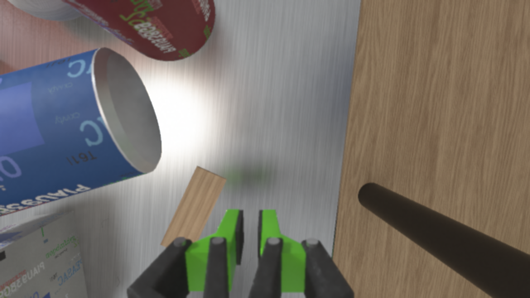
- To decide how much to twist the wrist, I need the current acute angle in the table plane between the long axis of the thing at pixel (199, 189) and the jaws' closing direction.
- Around 64 deg
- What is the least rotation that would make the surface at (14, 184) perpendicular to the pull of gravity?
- Around 37 deg
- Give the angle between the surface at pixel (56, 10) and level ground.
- Around 77 deg
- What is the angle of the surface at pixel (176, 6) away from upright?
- Around 0 deg
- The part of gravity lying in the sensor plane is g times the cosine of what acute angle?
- Around 83 deg
